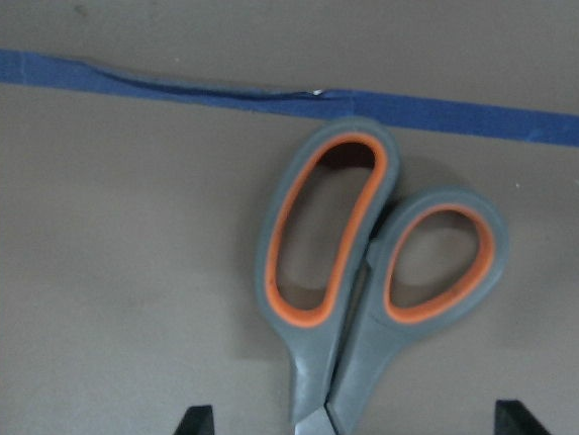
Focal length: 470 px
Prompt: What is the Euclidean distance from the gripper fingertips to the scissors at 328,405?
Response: 0.8 cm

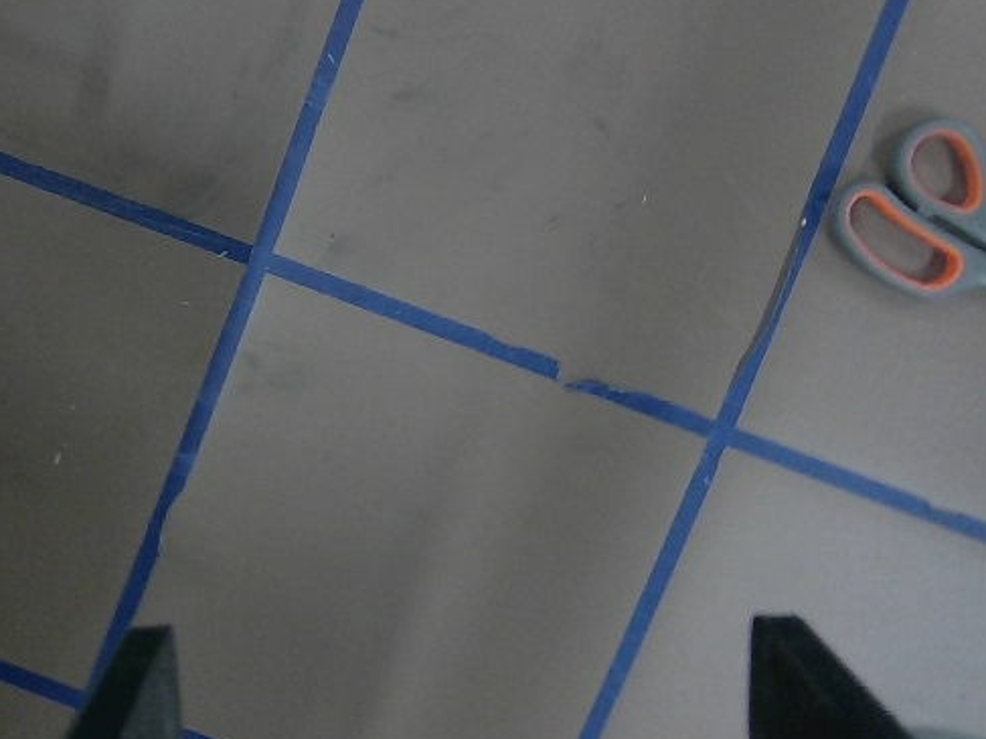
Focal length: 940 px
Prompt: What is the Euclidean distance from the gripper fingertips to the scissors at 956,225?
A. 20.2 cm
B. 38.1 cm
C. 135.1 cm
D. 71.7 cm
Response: B.

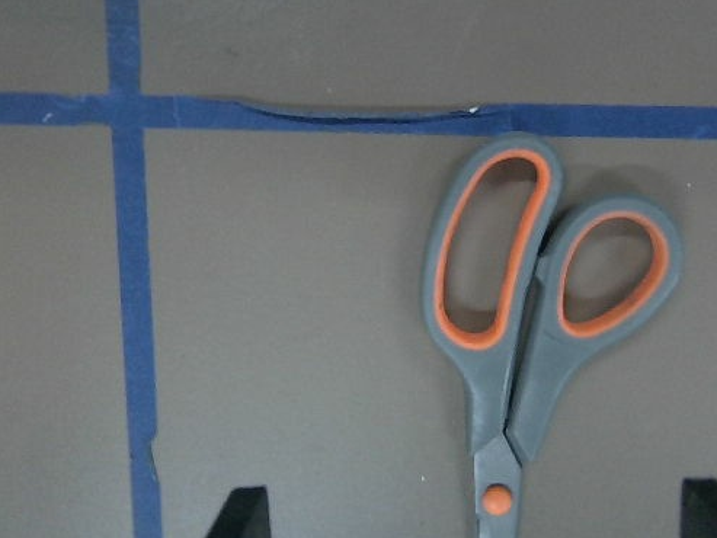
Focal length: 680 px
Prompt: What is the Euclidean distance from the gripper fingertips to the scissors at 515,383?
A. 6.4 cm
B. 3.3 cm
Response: A.

